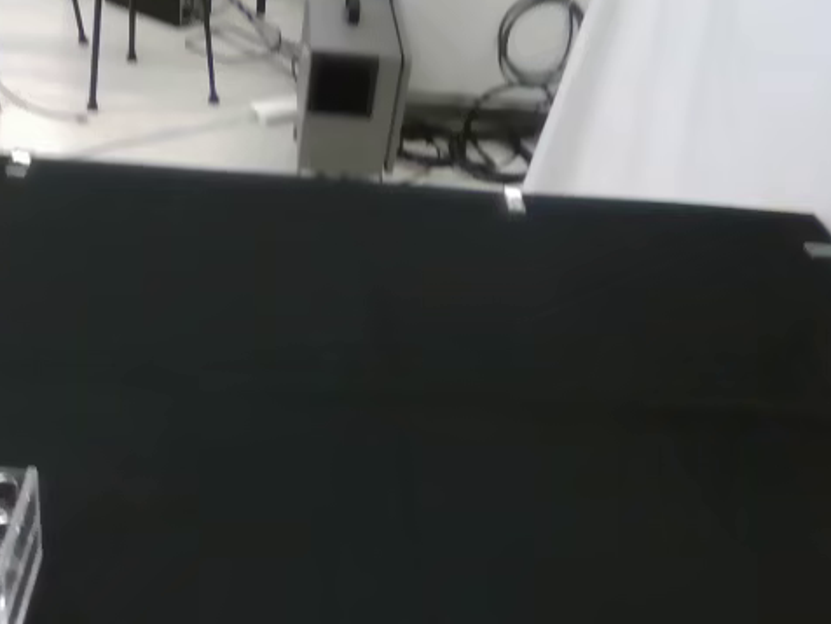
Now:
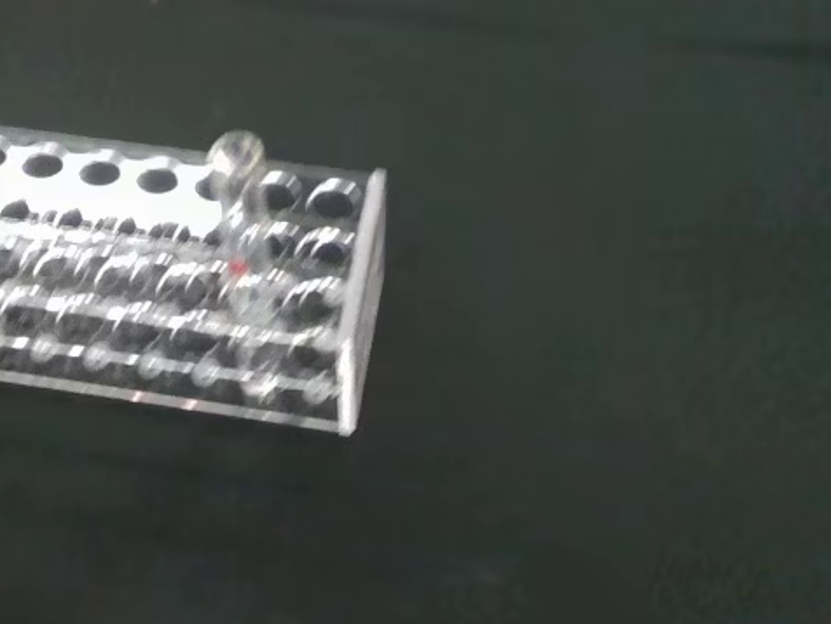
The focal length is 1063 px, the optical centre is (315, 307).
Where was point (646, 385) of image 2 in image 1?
[225, 611]
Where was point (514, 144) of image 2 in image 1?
[143, 456]
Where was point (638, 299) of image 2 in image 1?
[223, 555]
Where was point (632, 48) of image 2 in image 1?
[229, 392]
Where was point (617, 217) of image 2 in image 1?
[212, 502]
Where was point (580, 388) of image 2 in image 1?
[179, 617]
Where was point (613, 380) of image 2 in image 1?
[202, 609]
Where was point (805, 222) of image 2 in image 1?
[336, 500]
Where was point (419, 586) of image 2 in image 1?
out of view
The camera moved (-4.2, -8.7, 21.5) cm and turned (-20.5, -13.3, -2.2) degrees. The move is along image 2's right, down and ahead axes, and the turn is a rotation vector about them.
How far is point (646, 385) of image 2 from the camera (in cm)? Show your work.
Same point in image 1: (225, 611)
Lens distortion: small
With the camera's turn undone = (225, 611) rotated by (20.5, 13.3, 2.2) degrees = (470, 223)
Disparity in x = 470 − 646 = -176 px
Pixels from centre = 470 − 315 = 155 px
Depth = (focal length × move right − pixels from centre × move ahead) ÷ disparity = (1063 × (-4.2) − 155 × 21.5) ÷ (-176) = (-4464.6 − 3332.5) ÷ (-176) = -7797.1 ÷ (-176) = 44.3 cm
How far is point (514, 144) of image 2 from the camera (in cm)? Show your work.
Same point in image 1: (143, 456)
Lens distortion: small
With the camera's turn undone = (143, 456) rotated by (20.5, 13.3, 2.2) degrees = (395, 68)
Disparity in x = 395 − 514 = -119 px
Pixels from centre = 395 − 315 = 80 px
Depth = (focal length × move right − pixels from centre × move ahead) ÷ disparity = (1063 × (-4.2) − 80 × 21.5) ÷ (-119) = (-4464.6 − 1720) ÷ (-119) = -6184.6 ÷ (-119) = 52.0 cm
